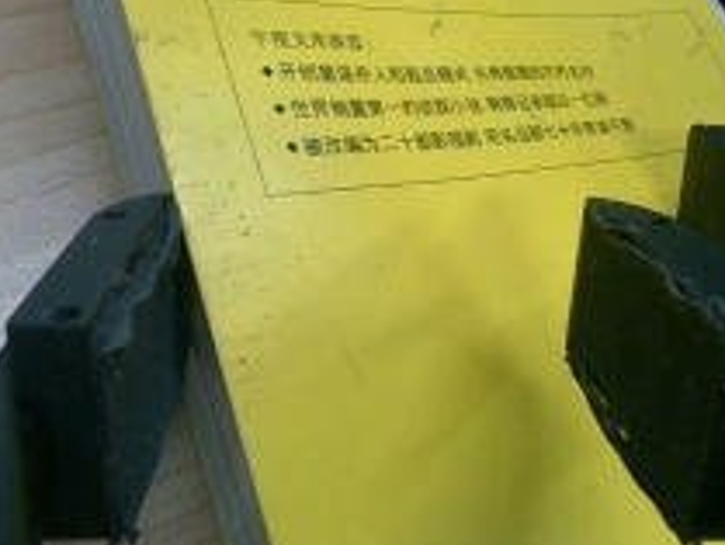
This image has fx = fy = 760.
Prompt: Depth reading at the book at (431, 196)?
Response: 12.0 cm

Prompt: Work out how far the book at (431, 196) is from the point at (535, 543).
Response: 5.4 cm

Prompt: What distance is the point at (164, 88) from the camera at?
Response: 10.5 cm

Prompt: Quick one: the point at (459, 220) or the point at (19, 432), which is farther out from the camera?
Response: the point at (459, 220)

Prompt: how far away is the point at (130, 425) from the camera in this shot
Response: 7.4 cm

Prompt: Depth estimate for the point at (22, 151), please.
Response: 11.7 cm

